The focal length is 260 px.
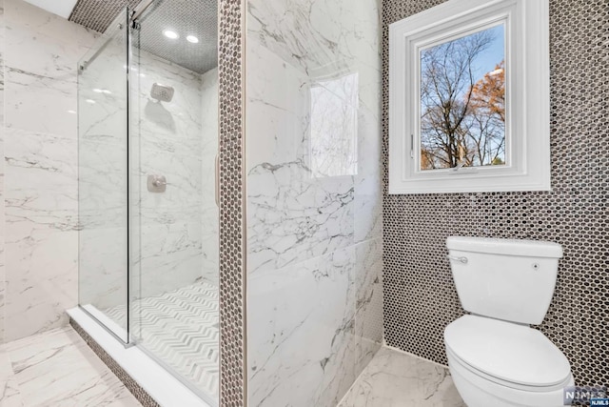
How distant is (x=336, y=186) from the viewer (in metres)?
1.25

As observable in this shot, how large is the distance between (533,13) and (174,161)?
8.58 ft

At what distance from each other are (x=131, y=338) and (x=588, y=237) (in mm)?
2388

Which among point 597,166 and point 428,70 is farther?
point 428,70

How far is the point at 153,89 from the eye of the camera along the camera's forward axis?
2.12m

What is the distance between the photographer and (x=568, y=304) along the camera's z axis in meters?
1.23

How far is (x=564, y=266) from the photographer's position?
4.05 ft

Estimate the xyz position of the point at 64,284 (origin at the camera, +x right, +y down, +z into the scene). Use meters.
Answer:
(-1.81, 0.61, 1.97)

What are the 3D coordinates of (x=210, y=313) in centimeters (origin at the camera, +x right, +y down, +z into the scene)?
(-74, 87, 207)

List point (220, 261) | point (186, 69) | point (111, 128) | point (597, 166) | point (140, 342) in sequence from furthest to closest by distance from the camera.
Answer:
1. point (186, 69)
2. point (111, 128)
3. point (140, 342)
4. point (597, 166)
5. point (220, 261)

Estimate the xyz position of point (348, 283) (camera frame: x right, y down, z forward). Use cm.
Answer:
(23, 41, 135)

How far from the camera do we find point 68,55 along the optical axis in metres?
2.00

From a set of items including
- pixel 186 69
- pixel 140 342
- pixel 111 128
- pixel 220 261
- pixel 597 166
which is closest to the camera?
pixel 220 261

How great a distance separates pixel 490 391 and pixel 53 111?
2983 mm

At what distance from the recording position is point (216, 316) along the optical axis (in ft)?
6.59

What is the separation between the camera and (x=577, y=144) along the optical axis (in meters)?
1.21

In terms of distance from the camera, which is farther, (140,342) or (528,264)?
(140,342)

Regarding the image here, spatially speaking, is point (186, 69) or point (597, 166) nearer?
point (597, 166)

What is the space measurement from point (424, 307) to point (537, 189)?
2.87 feet

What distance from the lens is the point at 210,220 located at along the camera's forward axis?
8.32 feet

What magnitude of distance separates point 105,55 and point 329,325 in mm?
2348

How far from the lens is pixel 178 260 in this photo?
244 centimetres

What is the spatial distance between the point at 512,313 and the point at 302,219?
1.08 metres
